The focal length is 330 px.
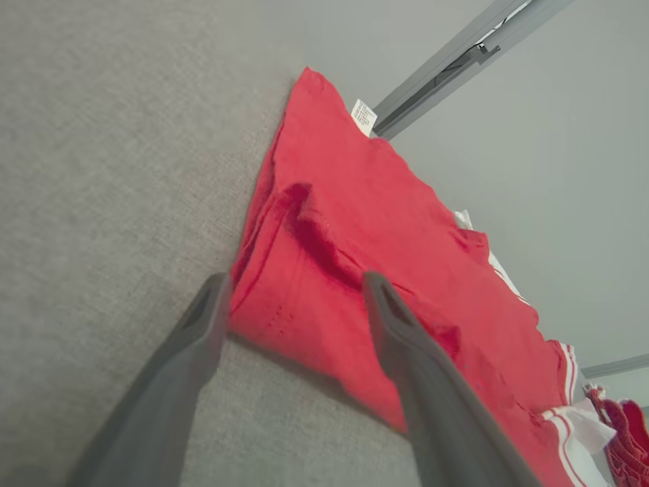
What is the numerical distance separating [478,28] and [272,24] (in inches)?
15.42

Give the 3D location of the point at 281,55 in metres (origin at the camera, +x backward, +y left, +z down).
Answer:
(-0.275, 0.035, -0.154)

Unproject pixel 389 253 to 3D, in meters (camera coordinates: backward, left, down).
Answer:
(-0.217, -0.041, 0.007)

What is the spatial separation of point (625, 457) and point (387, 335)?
0.547m

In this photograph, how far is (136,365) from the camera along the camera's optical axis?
0.096 metres

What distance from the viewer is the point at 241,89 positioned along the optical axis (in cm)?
20.2

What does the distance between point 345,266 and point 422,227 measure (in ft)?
0.455

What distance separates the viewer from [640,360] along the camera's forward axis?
96.1cm

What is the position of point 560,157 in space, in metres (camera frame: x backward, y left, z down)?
(-0.642, -0.437, -0.160)

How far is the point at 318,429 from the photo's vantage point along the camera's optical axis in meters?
0.130

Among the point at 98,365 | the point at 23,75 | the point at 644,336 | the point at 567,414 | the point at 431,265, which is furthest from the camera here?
the point at 644,336

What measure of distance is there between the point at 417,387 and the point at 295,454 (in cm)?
7.5

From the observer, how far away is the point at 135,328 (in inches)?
3.94

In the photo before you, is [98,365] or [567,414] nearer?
[98,365]

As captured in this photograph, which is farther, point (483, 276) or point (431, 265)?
point (483, 276)

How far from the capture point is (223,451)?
10.3cm

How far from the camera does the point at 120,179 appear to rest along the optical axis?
0.119m

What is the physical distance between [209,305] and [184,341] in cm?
1.4

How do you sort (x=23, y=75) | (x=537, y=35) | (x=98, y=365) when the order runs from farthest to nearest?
(x=537, y=35) > (x=23, y=75) > (x=98, y=365)

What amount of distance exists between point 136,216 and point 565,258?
2.996ft

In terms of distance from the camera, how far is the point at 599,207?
2.273 feet

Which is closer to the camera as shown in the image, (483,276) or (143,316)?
(143,316)

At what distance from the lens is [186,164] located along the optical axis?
143 millimetres
